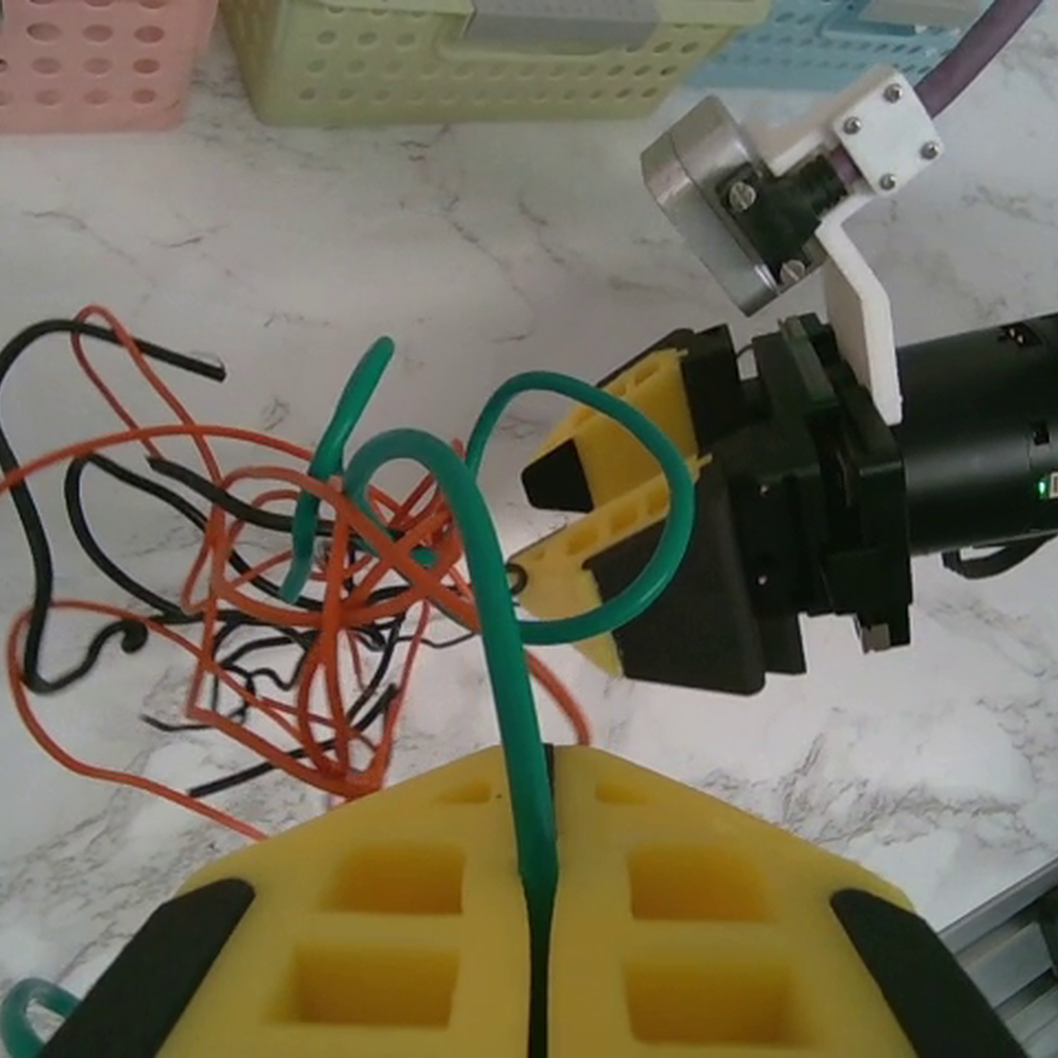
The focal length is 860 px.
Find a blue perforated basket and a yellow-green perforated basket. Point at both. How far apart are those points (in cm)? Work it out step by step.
Blue perforated basket: at (814, 45), depth ~ 42.6 cm
Yellow-green perforated basket: at (340, 60), depth ~ 30.1 cm
Gap in the image plane ~ 22.2 cm
Depth gap = 42.6 - 30.1 = 12.5 cm
Distance = sqrt(gap in the image plane**2 + depth gap**2) = sqrt(22.2**2 + 12.5**2) = 25.5 cm
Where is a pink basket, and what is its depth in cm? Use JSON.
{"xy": [65, 65], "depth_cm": 26.4}
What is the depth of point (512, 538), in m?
0.337
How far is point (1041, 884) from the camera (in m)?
0.412
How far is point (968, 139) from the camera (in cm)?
54.1
